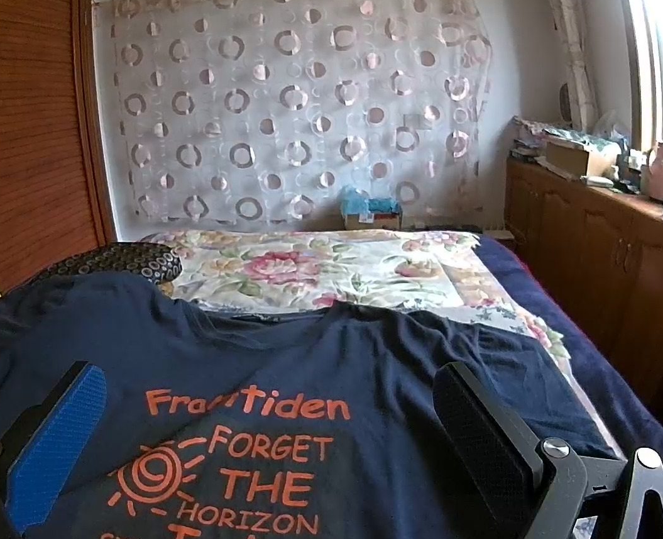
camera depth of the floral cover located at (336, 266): 4.2 feet
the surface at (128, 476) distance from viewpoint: 0.8 feet
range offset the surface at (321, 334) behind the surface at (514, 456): 1.2 feet
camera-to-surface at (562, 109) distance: 6.2 feet
